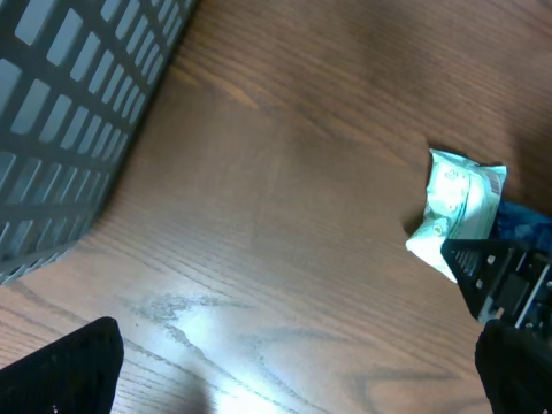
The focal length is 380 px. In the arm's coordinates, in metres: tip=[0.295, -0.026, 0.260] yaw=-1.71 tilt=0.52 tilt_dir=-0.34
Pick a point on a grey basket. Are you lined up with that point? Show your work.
Grey basket: at (45, 67)
Where the gripper would land: (265, 255)
Offset right in the image ≈ -0.109 m
Offset up in the image ≈ 0.104 m
Image right, in the arm's axes = (cos(yaw), sin(yaw)) = (cos(-1.71), sin(-1.71)) = (-0.139, -0.990)
Image up, in the arm's axes = (-sin(yaw), cos(yaw)) = (0.990, -0.139)
Move = offset right * image right + offset up * image up = -0.109 * (-0.139, -0.990) + 0.104 * (0.990, -0.139) = (0.118, 0.093) m
Target = tip + move = (0.295, -0.026) + (0.118, 0.093) = (0.413, 0.067) m
Length of the move = sqrt(0.118^2 + 0.093^2) = 0.150 m
Lined up (within 0.02 m)? 0.150 >= 0.02, so no
